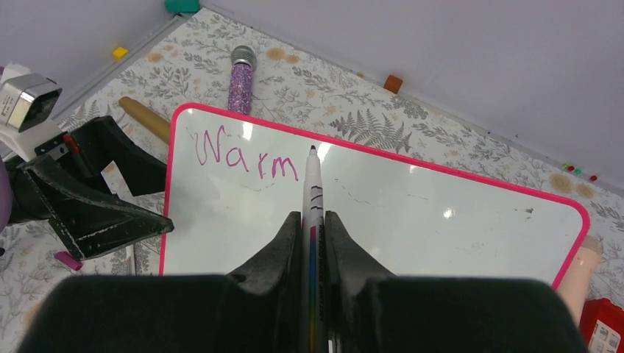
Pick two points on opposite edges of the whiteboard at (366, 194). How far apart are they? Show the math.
True span: about 41.0 cm
Edges: (166, 188), (573, 201)
Span in pixels = sqrt((573 - 166)^2 + (201 - 188)^2) = 407 px
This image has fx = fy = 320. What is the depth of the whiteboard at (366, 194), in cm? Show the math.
Depth = focal length * true span / span in pixels = 320 * 41.0 / 407 = 32.2 cm
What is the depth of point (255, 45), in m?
0.702
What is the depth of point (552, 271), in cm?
30.6
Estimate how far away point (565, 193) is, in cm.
55.5
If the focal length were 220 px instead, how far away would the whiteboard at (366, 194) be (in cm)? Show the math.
Depth = focal length * true span / span in pixels = 220 * 41.0 / 407 = 22.2 cm
